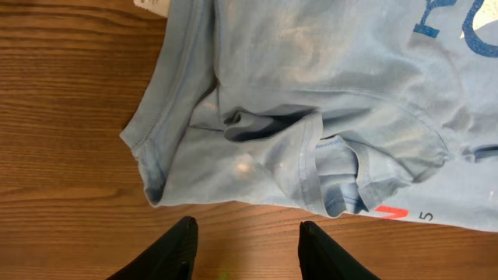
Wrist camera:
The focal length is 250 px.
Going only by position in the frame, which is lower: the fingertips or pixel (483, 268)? pixel (483, 268)
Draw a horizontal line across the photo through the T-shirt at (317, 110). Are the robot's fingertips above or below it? below
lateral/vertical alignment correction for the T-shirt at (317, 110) 2.2 inches to the right, 0.1 inches up
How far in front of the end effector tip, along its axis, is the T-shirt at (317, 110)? 5.0 inches
